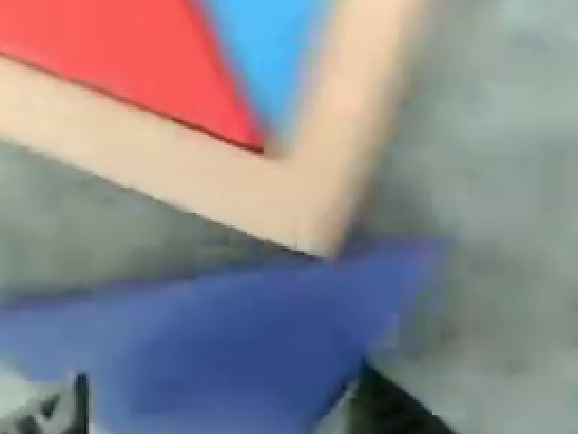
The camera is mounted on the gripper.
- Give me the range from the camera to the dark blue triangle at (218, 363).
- approximately 118 millimeters
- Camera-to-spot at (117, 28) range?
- approximately 113 millimeters
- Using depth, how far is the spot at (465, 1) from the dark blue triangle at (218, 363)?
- approximately 52 millimeters
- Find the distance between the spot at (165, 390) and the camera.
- approximately 119 millimeters
